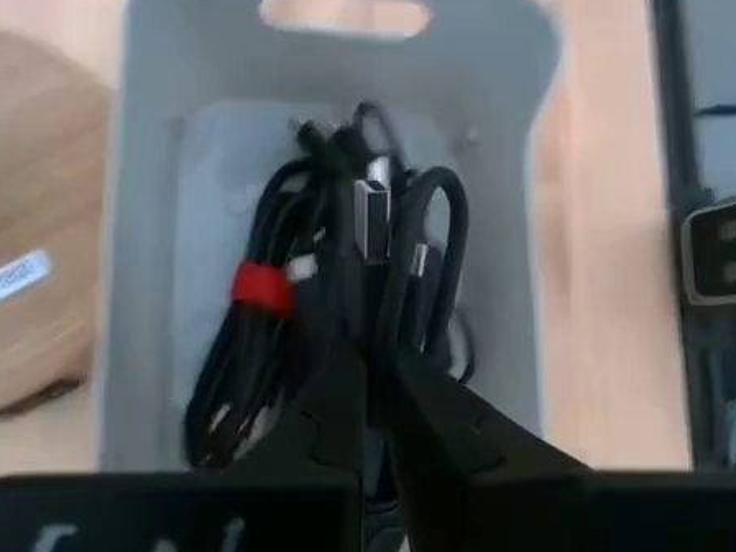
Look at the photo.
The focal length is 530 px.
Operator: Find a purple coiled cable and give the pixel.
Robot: Purple coiled cable not found.
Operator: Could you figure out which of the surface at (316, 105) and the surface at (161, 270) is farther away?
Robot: The surface at (316, 105).
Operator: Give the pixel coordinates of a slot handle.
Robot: (342, 9)
